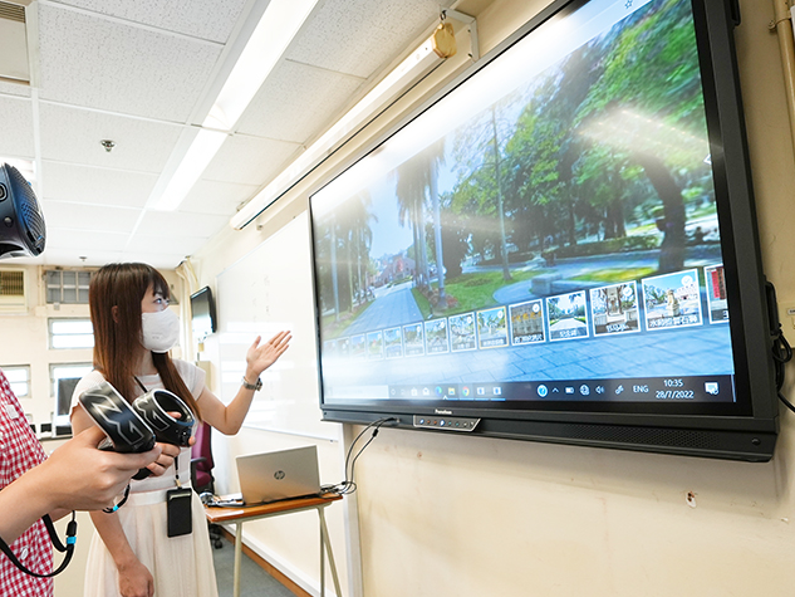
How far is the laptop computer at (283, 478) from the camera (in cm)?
224.8
